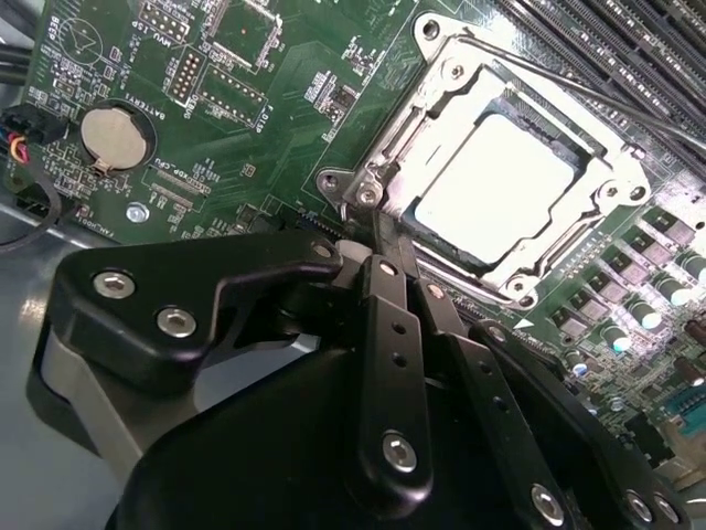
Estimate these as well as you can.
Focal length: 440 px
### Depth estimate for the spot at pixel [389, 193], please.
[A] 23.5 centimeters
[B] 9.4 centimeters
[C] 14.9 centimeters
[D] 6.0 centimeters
C

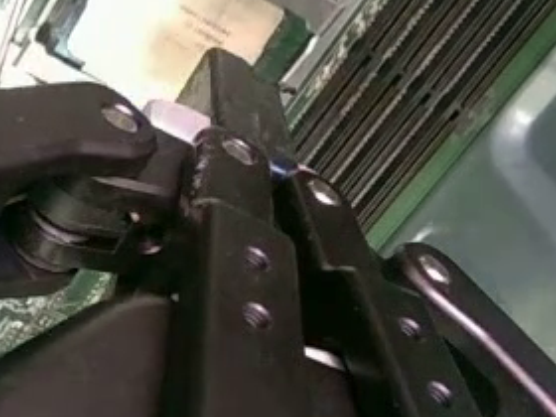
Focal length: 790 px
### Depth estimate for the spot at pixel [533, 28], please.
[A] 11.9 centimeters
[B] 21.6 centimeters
B

